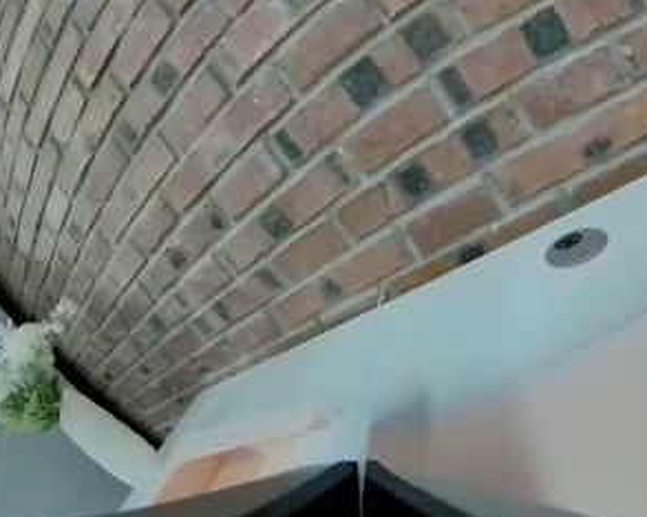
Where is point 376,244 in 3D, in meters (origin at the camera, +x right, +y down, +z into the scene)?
(0.066, -0.019, 0.418)

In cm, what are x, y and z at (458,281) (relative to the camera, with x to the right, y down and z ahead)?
(15.3, 2.4, 35.9)

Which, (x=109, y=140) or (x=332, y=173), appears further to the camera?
(x=109, y=140)

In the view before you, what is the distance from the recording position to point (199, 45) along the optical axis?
1.210ft

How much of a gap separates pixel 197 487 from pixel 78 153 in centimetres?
53.5

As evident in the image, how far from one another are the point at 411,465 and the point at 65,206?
2.307 ft

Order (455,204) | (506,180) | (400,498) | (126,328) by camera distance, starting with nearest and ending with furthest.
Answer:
(400,498)
(506,180)
(455,204)
(126,328)

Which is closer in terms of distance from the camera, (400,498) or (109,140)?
(400,498)

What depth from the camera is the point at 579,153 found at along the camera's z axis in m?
0.296

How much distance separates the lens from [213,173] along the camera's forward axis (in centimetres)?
44.3

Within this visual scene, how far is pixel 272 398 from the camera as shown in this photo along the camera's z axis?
433 millimetres

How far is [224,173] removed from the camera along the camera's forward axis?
17.19 inches

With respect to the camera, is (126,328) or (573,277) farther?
(126,328)

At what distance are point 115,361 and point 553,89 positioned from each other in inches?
39.14

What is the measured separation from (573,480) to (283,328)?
45.7cm

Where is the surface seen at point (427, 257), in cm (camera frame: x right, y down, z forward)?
(12.9, -0.3, 40.5)

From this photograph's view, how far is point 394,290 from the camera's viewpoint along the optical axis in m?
0.440

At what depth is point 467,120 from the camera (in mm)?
324

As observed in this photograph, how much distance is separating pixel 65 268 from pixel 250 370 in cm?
47.6

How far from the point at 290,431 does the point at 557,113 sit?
1.287 feet

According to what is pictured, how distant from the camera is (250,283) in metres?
0.509

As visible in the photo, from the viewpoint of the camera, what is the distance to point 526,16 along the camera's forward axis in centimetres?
26.0

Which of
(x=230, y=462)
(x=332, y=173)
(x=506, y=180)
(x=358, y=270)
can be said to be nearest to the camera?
(x=230, y=462)
